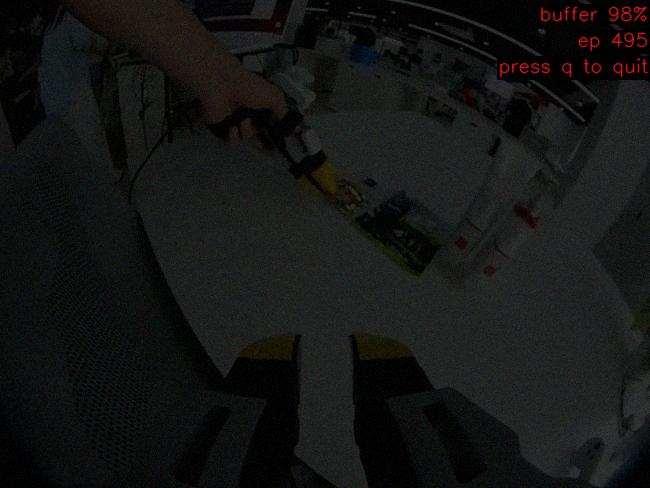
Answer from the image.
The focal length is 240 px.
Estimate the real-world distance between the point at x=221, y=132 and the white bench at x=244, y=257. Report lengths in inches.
~5.9 inches
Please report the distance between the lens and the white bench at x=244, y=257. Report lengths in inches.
That's 10.0 inches.
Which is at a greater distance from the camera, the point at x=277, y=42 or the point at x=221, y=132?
The point at x=277, y=42, I'd say.
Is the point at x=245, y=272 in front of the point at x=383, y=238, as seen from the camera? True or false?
true
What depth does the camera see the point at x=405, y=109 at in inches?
103.8 inches or so.
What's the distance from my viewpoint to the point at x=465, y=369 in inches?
It's roughly 8.3 inches from the lens.
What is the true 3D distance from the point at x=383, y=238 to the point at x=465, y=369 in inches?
About 7.8 inches apart.
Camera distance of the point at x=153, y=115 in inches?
Close to 46.1 inches.
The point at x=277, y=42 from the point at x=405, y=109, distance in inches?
Just about 109.5 inches.
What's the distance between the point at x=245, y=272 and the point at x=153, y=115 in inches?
I get 65.9 inches.
